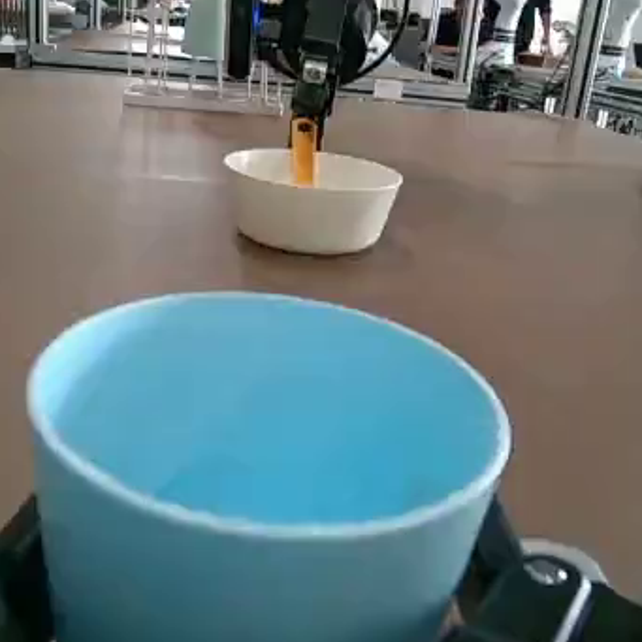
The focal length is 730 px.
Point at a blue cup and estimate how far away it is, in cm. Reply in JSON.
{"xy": [268, 469], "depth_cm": 15.7}
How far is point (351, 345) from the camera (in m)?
0.149
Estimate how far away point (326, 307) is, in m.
0.151
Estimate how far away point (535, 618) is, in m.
0.091
